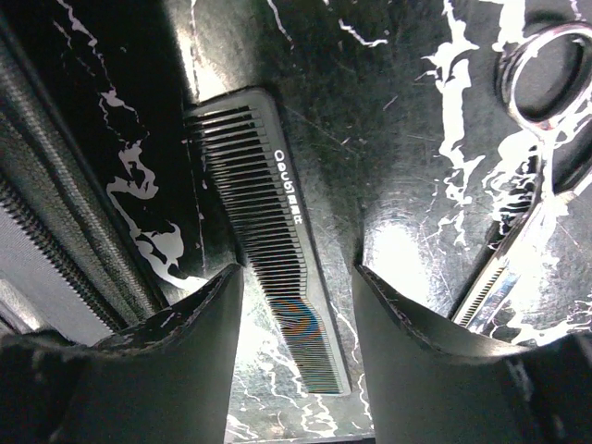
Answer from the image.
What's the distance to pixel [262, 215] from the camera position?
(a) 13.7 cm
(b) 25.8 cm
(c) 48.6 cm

a

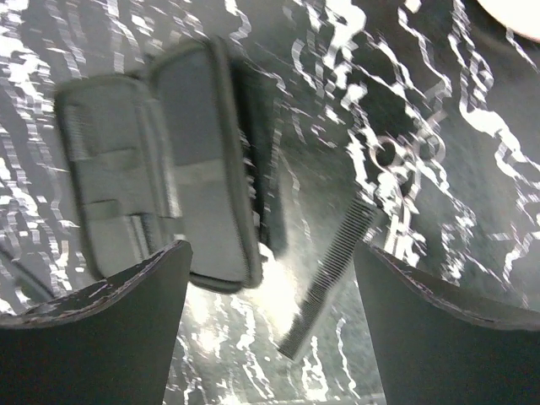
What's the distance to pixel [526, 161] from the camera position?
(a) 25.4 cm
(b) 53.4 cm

a

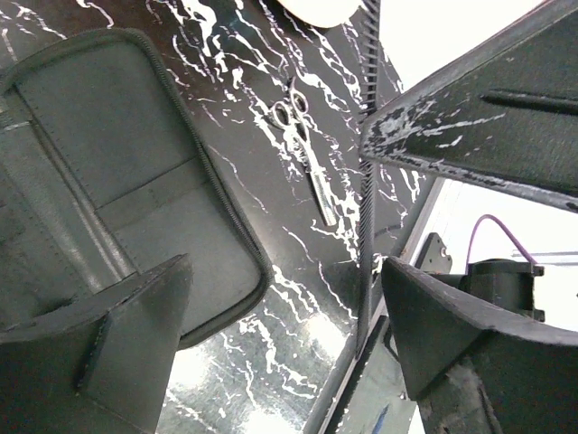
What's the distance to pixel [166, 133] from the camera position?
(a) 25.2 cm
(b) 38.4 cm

a

